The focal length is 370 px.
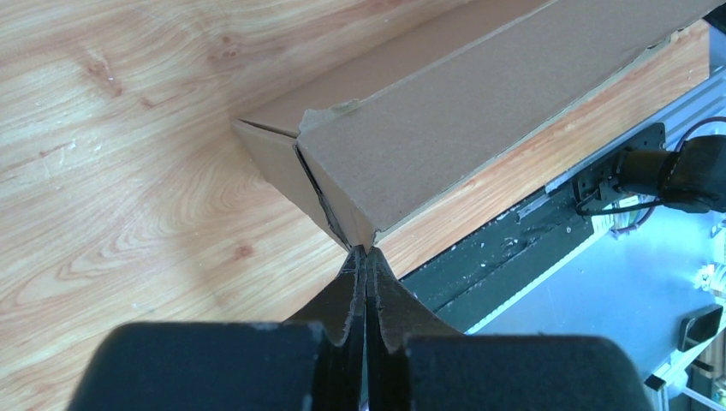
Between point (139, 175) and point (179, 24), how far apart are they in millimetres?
119

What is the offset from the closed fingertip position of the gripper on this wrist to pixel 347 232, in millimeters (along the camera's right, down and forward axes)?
(-8, -8, 2)

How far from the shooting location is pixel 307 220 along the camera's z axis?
0.352 m

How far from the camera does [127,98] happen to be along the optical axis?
27.1 cm

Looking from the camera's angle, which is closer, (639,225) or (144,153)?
(144,153)

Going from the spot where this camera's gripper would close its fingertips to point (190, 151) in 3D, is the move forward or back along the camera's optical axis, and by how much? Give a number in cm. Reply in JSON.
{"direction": "forward", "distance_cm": 14.7}

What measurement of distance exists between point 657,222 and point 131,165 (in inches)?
29.48

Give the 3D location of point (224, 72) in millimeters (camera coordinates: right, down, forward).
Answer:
(-116, -110, 295)

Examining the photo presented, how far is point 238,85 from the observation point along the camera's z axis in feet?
0.990

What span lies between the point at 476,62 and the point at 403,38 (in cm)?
19.3

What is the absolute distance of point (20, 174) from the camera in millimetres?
253

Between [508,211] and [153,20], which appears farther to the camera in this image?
[508,211]

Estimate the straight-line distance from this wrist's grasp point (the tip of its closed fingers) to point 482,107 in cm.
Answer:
7.6

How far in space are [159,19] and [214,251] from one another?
0.185 m

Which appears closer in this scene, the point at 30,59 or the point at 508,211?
the point at 30,59

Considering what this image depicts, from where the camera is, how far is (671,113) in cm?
57.5

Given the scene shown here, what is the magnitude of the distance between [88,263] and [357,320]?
295 millimetres

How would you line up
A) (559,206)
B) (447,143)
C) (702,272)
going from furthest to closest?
(702,272) → (559,206) → (447,143)

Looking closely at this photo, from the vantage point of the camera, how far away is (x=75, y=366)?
293mm

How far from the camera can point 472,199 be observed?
0.435 m

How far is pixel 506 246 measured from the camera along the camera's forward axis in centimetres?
47.3

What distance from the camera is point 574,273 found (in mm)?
546

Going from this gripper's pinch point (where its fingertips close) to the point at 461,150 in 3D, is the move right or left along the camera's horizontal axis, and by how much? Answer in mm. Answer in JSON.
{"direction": "right", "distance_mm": 36}

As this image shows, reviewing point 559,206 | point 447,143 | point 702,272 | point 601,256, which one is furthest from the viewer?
point 702,272

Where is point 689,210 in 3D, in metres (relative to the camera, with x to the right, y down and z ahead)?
(0.391, 0.001, 0.446)

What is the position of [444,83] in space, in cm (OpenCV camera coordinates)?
(3.2, -5.4, 15.9)

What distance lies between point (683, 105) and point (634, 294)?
0.321 metres
